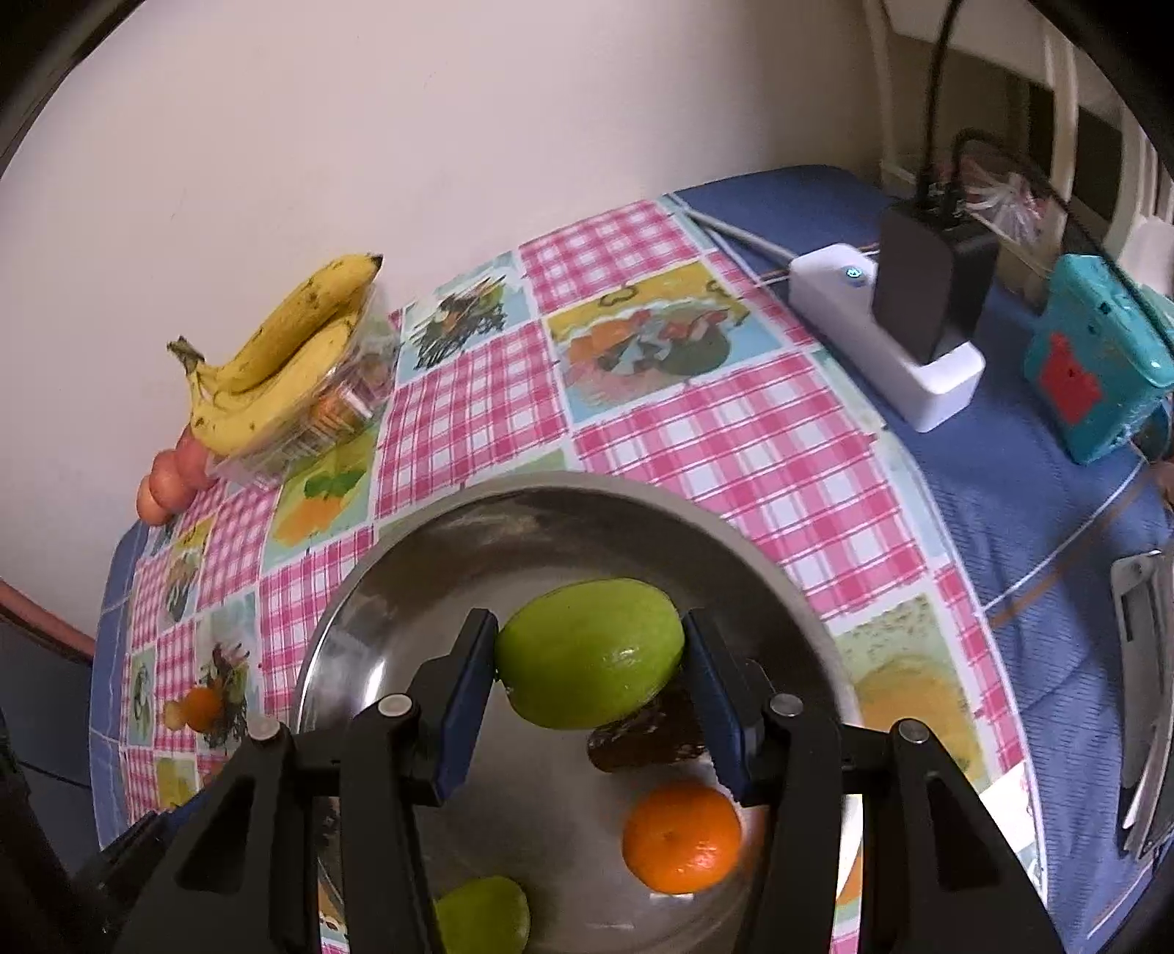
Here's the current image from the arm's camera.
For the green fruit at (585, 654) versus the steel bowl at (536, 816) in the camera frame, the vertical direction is up.
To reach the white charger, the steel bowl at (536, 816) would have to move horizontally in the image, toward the right.
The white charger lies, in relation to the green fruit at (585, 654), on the right side of it in the image.
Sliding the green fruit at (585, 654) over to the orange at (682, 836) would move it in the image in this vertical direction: down.
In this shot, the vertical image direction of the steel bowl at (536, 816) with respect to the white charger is down.
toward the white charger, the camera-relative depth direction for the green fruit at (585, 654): farther
